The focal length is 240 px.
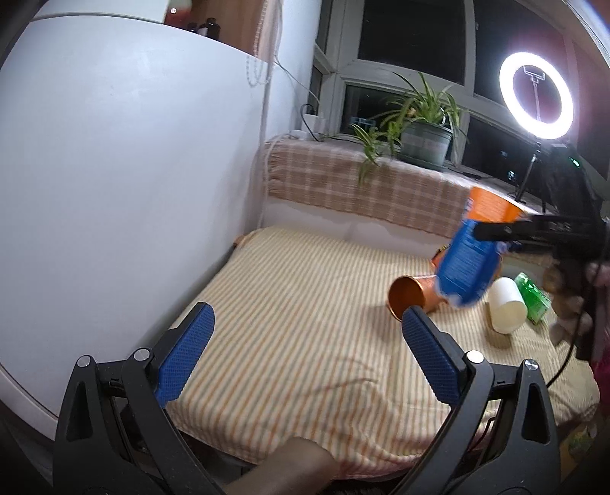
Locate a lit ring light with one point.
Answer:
(536, 96)

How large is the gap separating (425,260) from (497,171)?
1.003 metres

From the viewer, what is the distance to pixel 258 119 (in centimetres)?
46.2

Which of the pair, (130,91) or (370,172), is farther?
(370,172)

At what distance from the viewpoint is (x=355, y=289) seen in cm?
37.8

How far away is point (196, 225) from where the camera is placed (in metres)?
0.369

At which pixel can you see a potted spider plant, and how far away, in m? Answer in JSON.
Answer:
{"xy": [423, 126], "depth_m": 0.461}

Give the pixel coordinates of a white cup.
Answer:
(506,304)

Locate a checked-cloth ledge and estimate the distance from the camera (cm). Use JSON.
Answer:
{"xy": [363, 190], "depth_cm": 48.5}

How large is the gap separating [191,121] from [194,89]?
0.050m

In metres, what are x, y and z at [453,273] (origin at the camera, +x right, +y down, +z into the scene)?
(0.141, 0.030, 0.191)

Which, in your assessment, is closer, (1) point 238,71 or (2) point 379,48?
(1) point 238,71

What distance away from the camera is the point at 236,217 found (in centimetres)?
49.8

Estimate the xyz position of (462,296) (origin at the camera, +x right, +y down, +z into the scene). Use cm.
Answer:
(15.1, 5.3, 18.4)

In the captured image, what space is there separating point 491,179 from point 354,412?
1.313 m

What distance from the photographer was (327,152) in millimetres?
473

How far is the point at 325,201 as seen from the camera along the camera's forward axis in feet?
1.705

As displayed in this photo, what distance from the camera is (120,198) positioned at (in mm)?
206

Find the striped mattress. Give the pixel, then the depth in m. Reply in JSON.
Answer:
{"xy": [305, 304], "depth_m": 0.337}

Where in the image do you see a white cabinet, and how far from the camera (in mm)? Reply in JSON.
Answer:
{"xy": [133, 171], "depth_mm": 214}

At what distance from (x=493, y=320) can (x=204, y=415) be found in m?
0.440

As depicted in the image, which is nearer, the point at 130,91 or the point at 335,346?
the point at 130,91

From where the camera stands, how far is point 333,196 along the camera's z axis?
50.8cm
